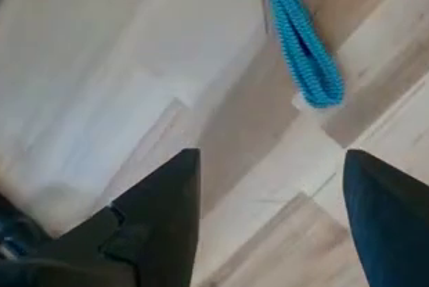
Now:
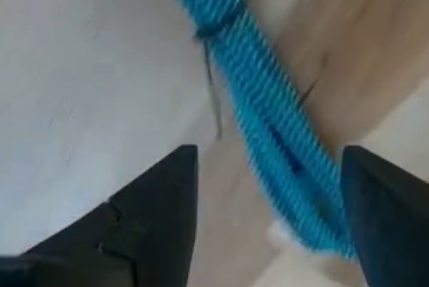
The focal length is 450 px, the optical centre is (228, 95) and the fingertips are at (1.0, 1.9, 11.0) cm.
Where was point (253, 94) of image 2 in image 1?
[285, 10]
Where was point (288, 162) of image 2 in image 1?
[303, 50]
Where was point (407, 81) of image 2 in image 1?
[368, 8]
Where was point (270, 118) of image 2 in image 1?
[294, 24]
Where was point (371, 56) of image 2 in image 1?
out of view
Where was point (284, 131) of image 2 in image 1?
[302, 32]
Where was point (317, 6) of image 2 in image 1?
out of view
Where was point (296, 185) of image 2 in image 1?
[308, 65]
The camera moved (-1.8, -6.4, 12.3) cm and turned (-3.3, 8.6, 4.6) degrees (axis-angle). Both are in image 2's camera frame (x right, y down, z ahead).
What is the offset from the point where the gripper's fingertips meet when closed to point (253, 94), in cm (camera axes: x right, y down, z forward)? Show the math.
Match in image 1: (285, 10)
Lens distortion: small
Corrected for the turn = (285, 10) rotated by (3.3, -8.6, -4.6) degrees = (209, -18)
Shift in y = -18 − 94 = -112 px
Pixels from centre = -18 − 95 = -113 px
Depth = (focal length × move down − pixels from centre × move ahead) / shift = (450 × (-6.4) − (-113) × 12.3) / (-112) = (-2880 − (-1389.9)) / (-112) = -1490.1 / (-112) = 13.3 cm
Right of the camera = (x − centre x) × depth / focal length = (253 − 228) × 13.3 / 450 = 0.7 cm
Down from the camera = (y − centre y) × depth / focal length = (94 − 95) × 13.3 / 450 = 0.0 cm
Offset = (right, down, depth) − fingertips = (0.7, 0.0, 13.3) − (1.0, 1.9, 11.0) = (-0.3, -1.9, 2.3) cm
Between the fingers? no
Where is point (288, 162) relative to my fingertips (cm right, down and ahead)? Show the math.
Match in image 1: (303, 50)
Lens distortion: small
Corrected for the turn = (303, 50) rotated by (3.3, -8.6, -4.6) degrees = (230, 21)
Shift in y = 21 − 162 = -141 px
Pixels from centre = 21 − 95 = -74 px
Depth = (focal length × move down − pixels from centre × move ahead) / shift = (450 × (-6.4) − (-74) × 12.3) / (-141) = (-2880 − (-910.2)) / (-141) = -1969.8 / (-141) = 14.0 cm
Right of the camera = (x − centre x) × depth / focal length = (288 − 228) × 14.0 / 450 = 1.9 cm
Down from the camera = (y − centre y) × depth / focal length = (162 − 95) × 14.0 / 450 = 2.1 cm
Offset = (right, down, depth) − fingertips = (1.9, 2.1, 14.0) − (1.0, 1.9, 11.0) = (0.9, 0.2, 3.0) cm
Between the fingers? no
